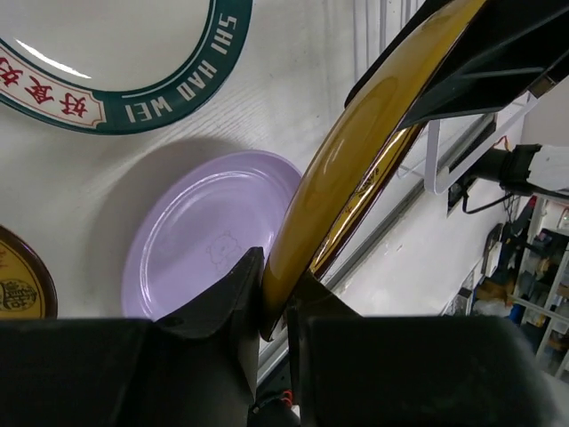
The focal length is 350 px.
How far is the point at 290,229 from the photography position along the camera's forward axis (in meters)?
0.106

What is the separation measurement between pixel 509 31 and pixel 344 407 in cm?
13.9

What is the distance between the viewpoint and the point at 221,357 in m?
0.061

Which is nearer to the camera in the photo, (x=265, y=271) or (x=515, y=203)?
(x=265, y=271)

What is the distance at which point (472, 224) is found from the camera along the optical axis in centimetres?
85.7

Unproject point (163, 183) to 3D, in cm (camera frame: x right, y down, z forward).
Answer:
(-9.1, -2.6, 25.5)

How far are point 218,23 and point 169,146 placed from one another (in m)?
0.089

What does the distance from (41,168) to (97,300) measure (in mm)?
101

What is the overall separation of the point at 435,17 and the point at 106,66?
0.174 metres

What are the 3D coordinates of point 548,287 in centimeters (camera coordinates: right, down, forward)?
(280.1, 74.2, 369.1)

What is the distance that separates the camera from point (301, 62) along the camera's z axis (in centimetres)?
30.9

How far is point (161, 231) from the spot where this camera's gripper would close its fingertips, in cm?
13.9

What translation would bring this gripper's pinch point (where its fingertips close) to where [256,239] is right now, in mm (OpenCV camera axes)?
(-24, 4, 187)

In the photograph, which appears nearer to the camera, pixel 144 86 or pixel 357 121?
pixel 357 121

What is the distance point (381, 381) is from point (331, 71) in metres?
0.348

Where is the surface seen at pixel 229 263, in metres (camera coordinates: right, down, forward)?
(-0.053, 0.042, 0.323)

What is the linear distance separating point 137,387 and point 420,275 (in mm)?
742

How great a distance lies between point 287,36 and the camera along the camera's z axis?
289mm

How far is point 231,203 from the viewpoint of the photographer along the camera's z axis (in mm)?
298

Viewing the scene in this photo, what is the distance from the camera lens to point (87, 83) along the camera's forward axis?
19.1 centimetres

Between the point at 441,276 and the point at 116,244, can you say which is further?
the point at 441,276

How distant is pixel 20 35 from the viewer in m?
0.167

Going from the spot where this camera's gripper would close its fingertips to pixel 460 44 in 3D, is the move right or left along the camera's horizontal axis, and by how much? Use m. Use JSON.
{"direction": "right", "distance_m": 0.068}

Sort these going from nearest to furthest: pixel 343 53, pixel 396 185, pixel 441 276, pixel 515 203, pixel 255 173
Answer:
pixel 255 173 → pixel 343 53 → pixel 396 185 → pixel 441 276 → pixel 515 203

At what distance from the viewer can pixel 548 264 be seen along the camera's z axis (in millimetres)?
3613

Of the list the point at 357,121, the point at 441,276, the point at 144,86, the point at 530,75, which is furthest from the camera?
the point at 441,276

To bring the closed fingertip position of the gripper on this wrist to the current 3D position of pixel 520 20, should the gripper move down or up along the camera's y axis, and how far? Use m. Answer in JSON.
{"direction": "up", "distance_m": 0.083}
